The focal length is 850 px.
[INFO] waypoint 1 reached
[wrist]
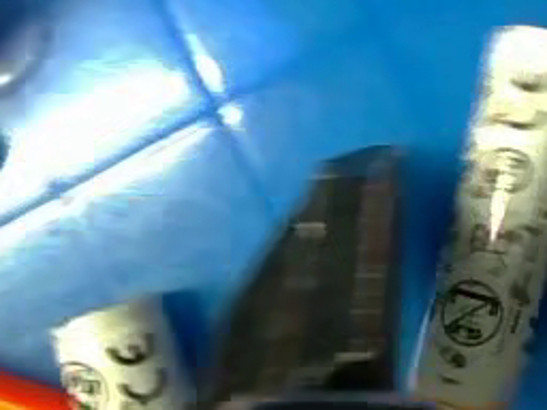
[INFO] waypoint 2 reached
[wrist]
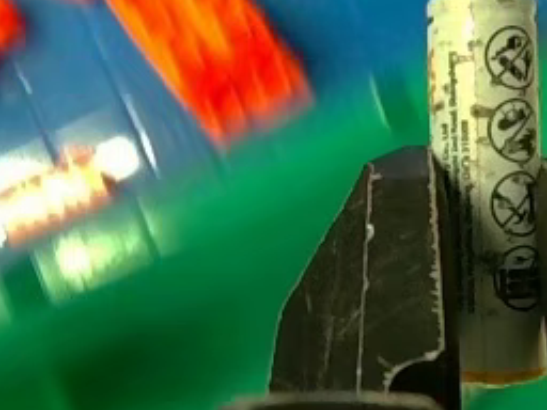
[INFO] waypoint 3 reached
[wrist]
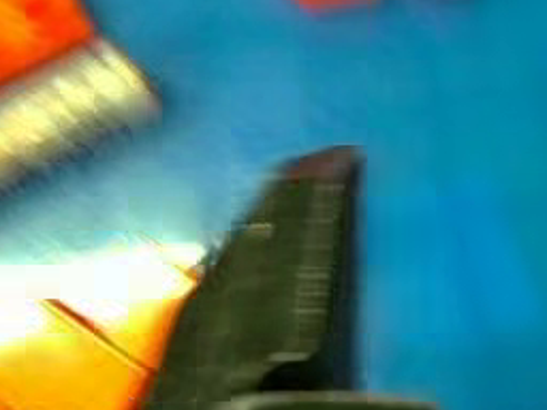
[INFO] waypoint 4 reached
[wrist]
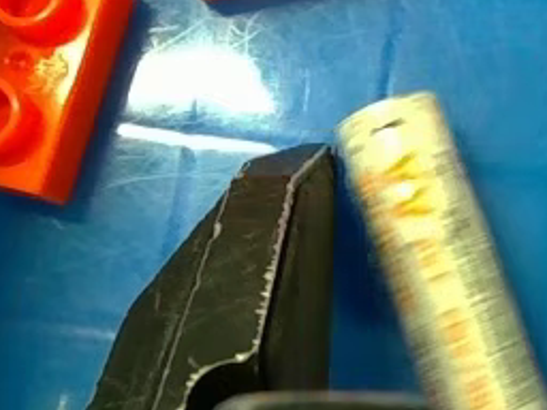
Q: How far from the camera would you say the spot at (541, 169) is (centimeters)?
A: about 10.8 cm
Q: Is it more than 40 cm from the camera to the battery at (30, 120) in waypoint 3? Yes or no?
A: no
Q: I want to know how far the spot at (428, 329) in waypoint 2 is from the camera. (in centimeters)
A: about 6.5 cm
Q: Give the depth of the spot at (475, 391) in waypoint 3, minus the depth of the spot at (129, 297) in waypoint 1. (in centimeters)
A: 4.5 cm
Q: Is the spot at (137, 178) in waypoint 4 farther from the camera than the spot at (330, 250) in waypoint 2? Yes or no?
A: yes
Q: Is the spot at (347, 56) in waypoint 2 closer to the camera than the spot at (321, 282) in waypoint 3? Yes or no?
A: no
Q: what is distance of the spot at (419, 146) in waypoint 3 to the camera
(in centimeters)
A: about 18.8 cm
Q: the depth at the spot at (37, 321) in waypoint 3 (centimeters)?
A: about 18.0 cm
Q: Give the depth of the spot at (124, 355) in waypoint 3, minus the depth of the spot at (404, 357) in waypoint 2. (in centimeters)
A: 11.1 cm
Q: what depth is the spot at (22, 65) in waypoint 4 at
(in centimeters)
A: about 11.0 cm
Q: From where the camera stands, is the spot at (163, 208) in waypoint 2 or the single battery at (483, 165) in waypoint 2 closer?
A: the single battery at (483, 165) in waypoint 2
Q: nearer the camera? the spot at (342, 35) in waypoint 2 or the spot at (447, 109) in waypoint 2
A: the spot at (447, 109) in waypoint 2
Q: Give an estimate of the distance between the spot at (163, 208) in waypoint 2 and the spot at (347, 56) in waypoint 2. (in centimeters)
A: about 9.4 cm
